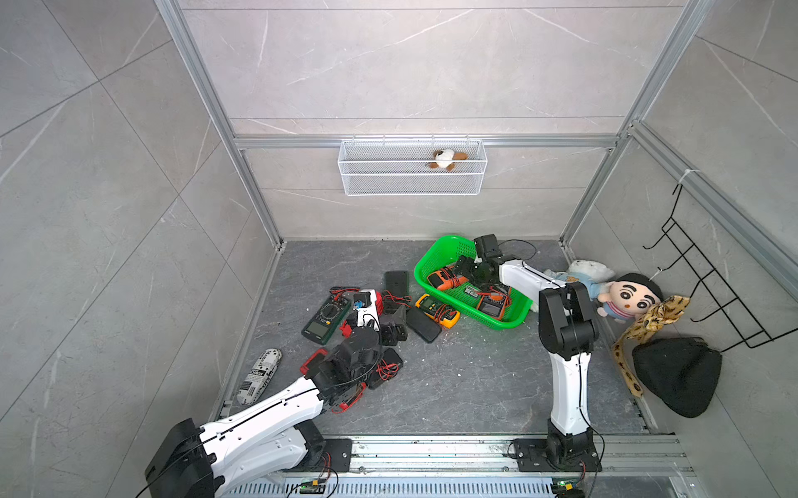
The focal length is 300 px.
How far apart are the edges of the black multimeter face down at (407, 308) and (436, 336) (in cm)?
12.8
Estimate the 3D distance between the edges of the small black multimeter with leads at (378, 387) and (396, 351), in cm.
11.0
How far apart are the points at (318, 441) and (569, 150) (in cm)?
108.9
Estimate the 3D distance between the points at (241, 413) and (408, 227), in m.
0.883
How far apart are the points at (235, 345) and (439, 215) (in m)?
0.850
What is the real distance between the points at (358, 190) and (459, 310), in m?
0.506
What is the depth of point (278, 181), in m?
1.068
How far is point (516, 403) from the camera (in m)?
0.833
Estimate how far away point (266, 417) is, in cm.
48.9
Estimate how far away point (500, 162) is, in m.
0.999
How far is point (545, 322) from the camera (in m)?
0.595
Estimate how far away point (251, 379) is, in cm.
84.4
